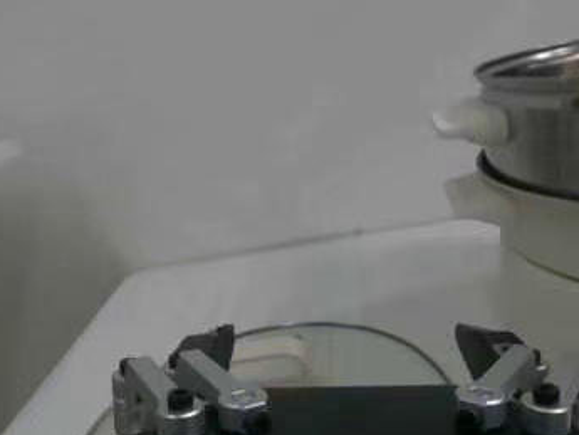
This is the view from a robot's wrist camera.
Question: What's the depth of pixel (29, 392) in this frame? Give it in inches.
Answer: 34 in.

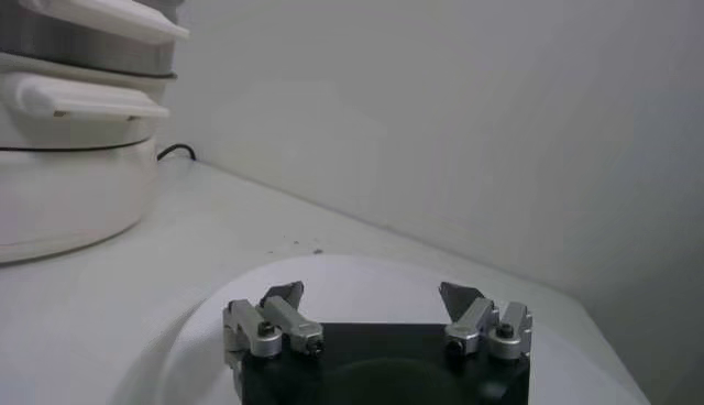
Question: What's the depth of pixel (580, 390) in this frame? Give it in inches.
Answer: 11 in.

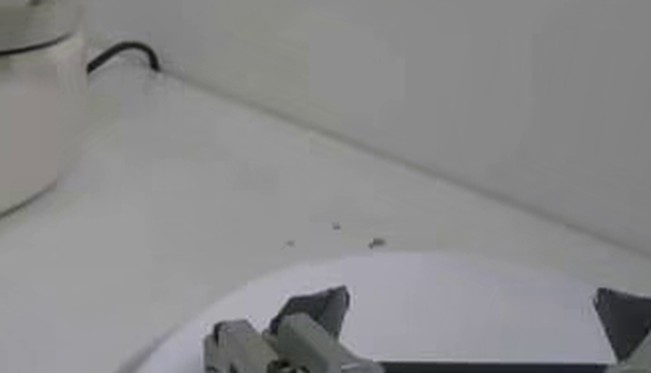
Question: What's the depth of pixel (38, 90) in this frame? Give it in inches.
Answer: 13 in.

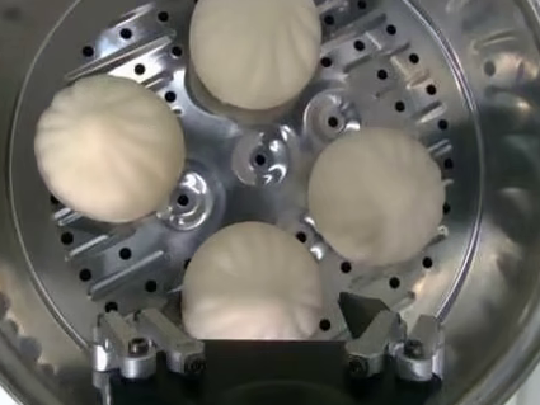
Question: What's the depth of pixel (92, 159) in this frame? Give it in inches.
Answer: 7 in.

